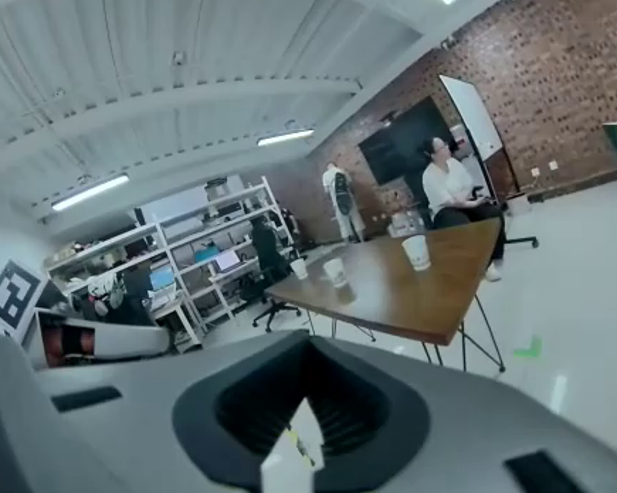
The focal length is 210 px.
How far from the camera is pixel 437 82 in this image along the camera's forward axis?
2.178 meters

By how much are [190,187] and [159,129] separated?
153.4 cm

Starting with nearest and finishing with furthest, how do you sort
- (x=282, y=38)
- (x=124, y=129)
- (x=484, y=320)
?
(x=484, y=320)
(x=282, y=38)
(x=124, y=129)

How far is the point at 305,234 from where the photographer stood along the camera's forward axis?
6.591m

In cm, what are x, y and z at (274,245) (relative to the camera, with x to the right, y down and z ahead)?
(-41.1, -0.5, 257.1)

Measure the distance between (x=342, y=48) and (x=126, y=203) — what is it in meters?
4.116

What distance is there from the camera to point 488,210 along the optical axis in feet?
4.518

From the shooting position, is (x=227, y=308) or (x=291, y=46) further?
(x=227, y=308)

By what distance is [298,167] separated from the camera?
5536 mm

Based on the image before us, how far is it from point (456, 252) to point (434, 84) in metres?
3.083

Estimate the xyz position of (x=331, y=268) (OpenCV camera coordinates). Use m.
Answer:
(0.082, 0.081, 0.780)

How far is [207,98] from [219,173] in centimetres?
191.6

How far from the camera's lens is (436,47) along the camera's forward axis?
1901 millimetres

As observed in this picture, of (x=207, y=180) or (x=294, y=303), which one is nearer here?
(x=294, y=303)

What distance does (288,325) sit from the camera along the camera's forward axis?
229.5cm

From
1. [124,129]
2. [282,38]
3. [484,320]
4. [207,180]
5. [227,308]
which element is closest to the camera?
[484,320]

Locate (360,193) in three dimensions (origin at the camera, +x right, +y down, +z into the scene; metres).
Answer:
(1.084, -1.081, 4.223)

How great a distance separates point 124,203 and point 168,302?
208.1 centimetres

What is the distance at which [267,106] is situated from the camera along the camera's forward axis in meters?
2.966

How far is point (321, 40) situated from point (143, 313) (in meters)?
3.593

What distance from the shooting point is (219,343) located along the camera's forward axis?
2.555 m

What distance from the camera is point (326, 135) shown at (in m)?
4.212

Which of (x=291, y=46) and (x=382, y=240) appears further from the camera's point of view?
(x=291, y=46)
